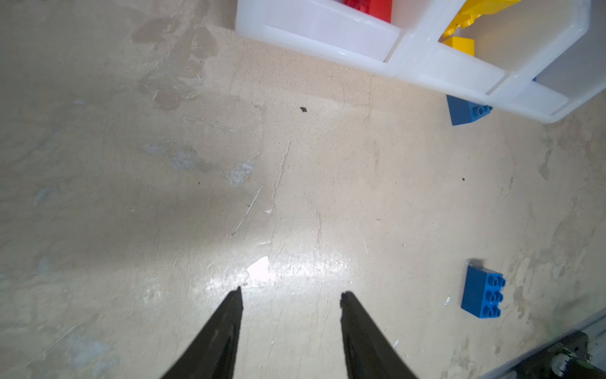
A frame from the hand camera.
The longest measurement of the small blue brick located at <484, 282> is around 49mm.
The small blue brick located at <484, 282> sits 230mm from the camera.
